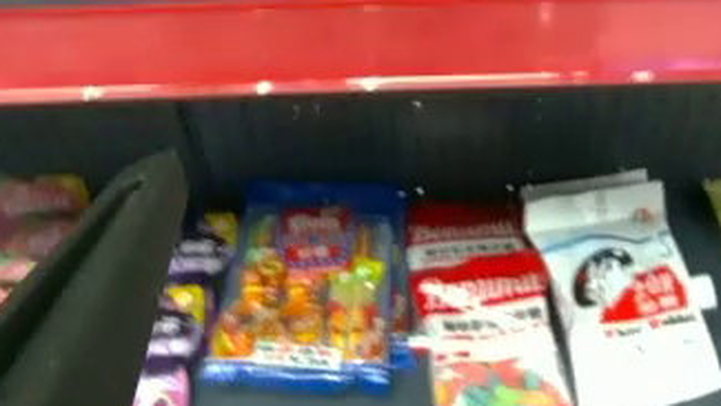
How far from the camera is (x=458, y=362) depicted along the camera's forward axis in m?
0.62

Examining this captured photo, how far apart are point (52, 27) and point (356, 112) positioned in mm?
420

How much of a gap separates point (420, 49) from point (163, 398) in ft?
1.44

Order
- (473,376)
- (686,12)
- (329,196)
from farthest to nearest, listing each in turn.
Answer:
(329,196) > (473,376) > (686,12)

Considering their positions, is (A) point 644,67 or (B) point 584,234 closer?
(A) point 644,67

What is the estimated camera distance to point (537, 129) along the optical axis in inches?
28.76

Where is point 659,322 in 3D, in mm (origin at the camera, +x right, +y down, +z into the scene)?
(263, 106, 622)

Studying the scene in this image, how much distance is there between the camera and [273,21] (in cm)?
31.2

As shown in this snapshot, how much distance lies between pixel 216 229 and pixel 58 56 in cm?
44.6

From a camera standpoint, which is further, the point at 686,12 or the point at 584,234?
the point at 584,234

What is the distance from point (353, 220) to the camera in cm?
73.4

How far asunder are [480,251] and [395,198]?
115 mm

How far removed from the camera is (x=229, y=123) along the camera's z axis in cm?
73.3

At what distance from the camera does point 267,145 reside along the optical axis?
75.1 centimetres

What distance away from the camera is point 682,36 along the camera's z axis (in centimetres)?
30.0

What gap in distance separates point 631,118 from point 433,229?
9.01 inches

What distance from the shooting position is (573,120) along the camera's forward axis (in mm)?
721

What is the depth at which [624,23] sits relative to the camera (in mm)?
301

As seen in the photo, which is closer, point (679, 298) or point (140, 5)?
point (140, 5)

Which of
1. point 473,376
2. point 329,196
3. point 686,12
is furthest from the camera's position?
point 329,196

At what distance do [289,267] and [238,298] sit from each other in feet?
0.18

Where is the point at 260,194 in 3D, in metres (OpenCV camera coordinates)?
(-0.103, -0.008, 0.768)

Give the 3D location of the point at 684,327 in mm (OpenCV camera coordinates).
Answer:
(285, 110, 621)
